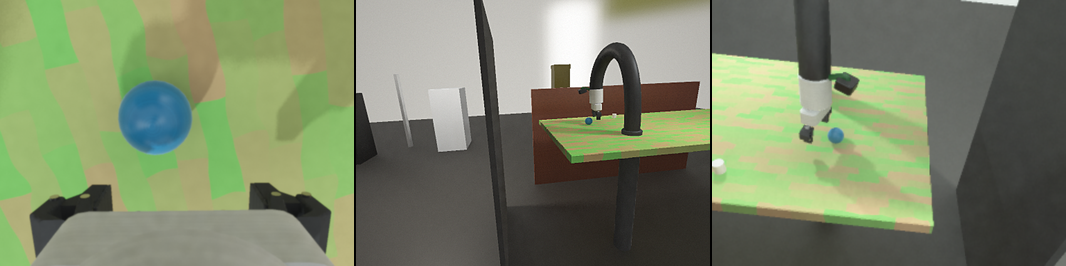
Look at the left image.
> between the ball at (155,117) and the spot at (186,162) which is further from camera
the spot at (186,162)
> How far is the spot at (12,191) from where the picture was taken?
19.7 centimeters
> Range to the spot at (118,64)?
17.2 centimeters
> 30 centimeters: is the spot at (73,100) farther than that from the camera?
no
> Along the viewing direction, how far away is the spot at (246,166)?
18.9 centimeters
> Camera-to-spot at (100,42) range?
16.9 centimeters
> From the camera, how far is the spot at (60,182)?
19.4 centimeters
